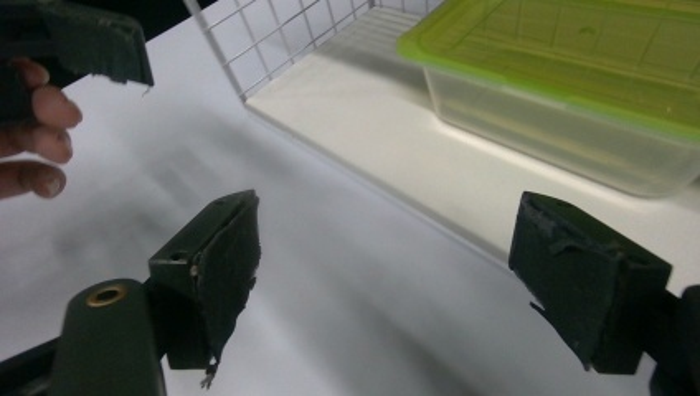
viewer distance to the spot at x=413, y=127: 21.9 cm
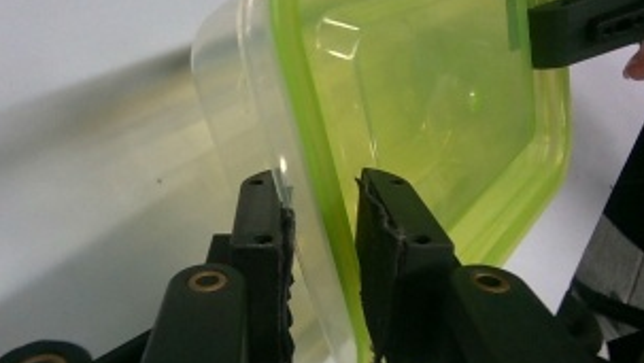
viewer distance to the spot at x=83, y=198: 12.7 cm
